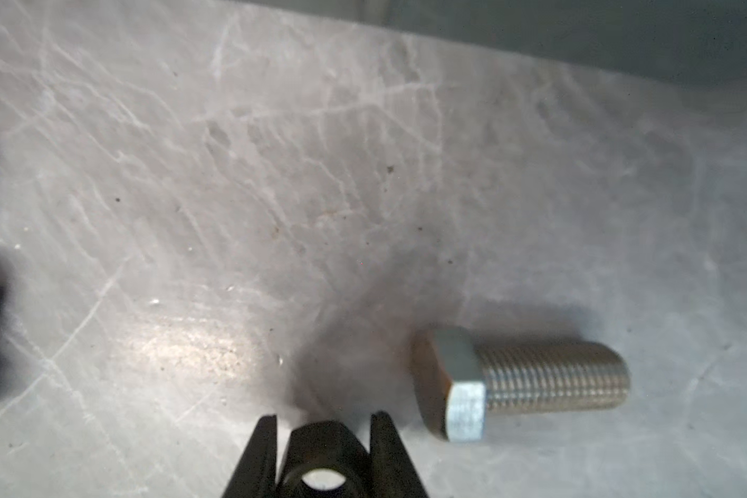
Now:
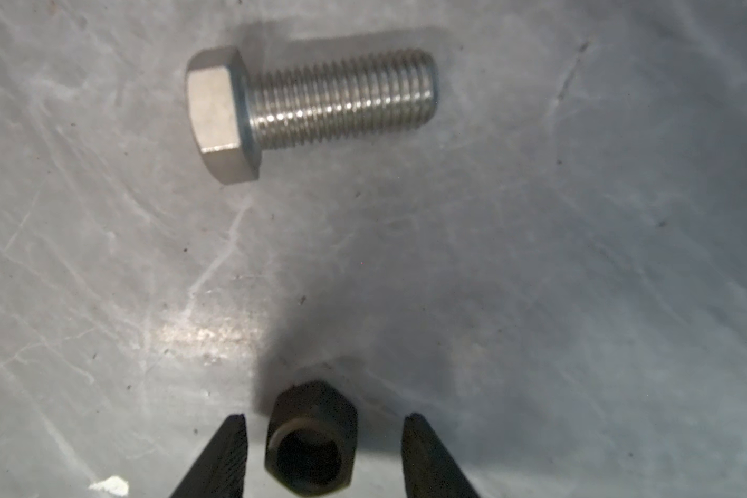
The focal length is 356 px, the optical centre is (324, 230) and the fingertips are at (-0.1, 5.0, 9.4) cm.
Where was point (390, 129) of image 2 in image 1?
[588, 410]
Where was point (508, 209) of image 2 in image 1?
[641, 454]
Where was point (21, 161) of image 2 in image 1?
[213, 350]
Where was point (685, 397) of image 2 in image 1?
out of view
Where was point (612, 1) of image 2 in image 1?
out of view
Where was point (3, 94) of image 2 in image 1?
[209, 293]
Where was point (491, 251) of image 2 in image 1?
[620, 483]
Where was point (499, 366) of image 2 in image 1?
out of view
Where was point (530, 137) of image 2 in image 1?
[670, 404]
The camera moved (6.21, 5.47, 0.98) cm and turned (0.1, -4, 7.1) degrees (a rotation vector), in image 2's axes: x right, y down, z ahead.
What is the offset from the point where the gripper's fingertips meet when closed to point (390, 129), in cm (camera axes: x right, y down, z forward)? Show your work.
Same point in image 1: (588, 410)
Lens distortion: small
Corrected for the turn = (588, 410) rotated by (-0.1, 4, -7.1) degrees = (651, 384)
Parallax in x = 651 − 390 = 261 px
Pixels from centre = 651 − 324 = 327 px
Depth = (focal length × move right − pixels from centre × move ahead) / parallax = (356 × 6.21 − 327 × 0.98) / 261 = (2210.76 − 320.46) / 261 = 1890.3 / 261 = 7.2 cm
Right of the camera ≈ 1.3 cm
Down from the camera ≈ -1.9 cm
Offset = (right, down, depth) − fingertips = (1.3, -1.9, 7.2) − (-0.1, 5.0, 9.4) = (1.4, -6.9, -2.2) cm
Is that point where the fingertips would close? no
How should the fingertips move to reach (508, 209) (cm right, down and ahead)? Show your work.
Same point in image 1: (641, 454)
Lens distortion: small
Corrected for the turn = (641, 454) rotated by (-0.1, 4, -7.1) degrees = (717, 426)
Parallax in y = 426 − 209 = 217 px
Pixels from centre = 426 − 230 = 196 px
Depth = (focal length × move down − pixels from centre × move ahead) / parallax = (356 × 5.47 − 196 × 0.98) / 217 = (1947.32 − 192.08) / 217 = 1755.24 / 217 = 8.1 cm
Right of the camera = (x − centre x) × depth / focal length = (508 − 324) × 8.1 / 356 = 4.2 cm
Down from the camera = (y − centre y) × depth / focal length = (209 − 230) × 8.1 / 356 = -0.5 cm
Offset = (right, down, depth) − fingertips = (4.2, -0.5, 8.1) − (-0.1, 5.0, 9.4) = (4.3, -5.5, -1.3) cm
Is that point where the fingertips would close? no
